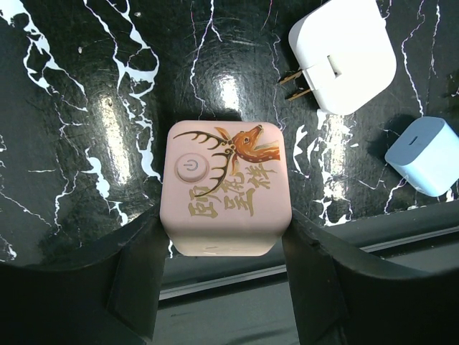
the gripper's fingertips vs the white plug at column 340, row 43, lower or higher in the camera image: lower
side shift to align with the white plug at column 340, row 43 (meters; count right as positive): +0.07
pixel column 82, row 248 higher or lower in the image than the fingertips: lower
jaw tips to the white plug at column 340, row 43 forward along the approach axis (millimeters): 85
